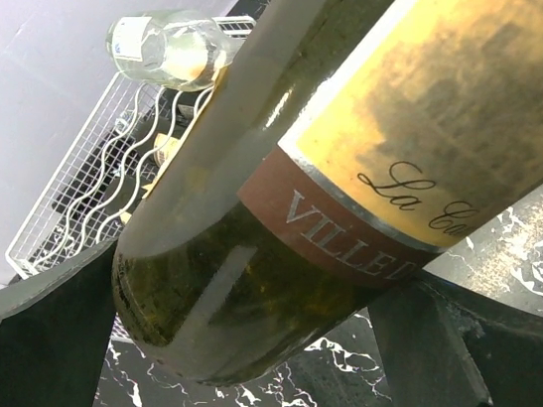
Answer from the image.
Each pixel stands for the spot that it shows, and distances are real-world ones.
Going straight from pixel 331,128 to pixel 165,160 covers 0.467 m.
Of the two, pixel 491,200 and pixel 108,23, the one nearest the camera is pixel 491,200.
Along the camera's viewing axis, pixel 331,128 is 0.071 m out.
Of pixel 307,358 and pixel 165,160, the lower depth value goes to pixel 307,358.
